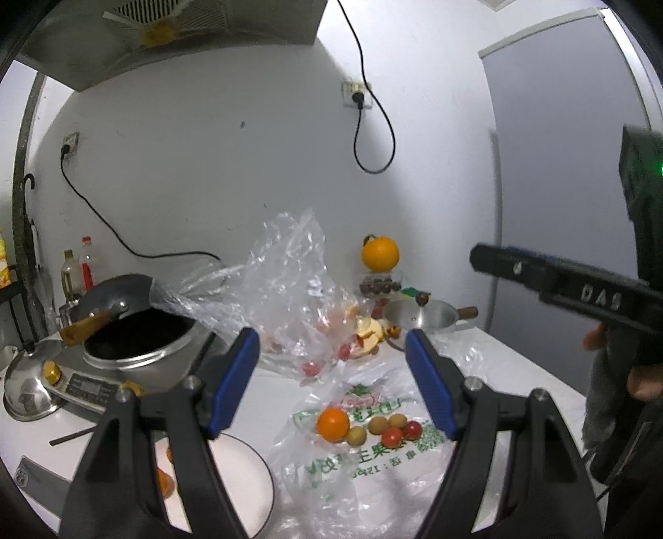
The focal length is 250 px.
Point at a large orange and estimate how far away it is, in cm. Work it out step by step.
Pixel: (381, 255)
Endpoints: (361, 252), (399, 256)
Size in pixels = √((399 − 361)² + (256 − 252)²) = 38 px
True size ≈ 9.6 cm
Distance from the camera = focal length × true size ÷ size in pixels = 250 × 9.6 ÷ 38 = 63.2 cm
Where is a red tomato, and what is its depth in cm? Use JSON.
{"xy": [392, 436], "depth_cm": 25.3}
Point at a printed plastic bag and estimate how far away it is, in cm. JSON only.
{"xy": [284, 292], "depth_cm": 40.7}
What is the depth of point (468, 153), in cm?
74.6
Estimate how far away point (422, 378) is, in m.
0.09
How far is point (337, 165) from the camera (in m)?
0.67
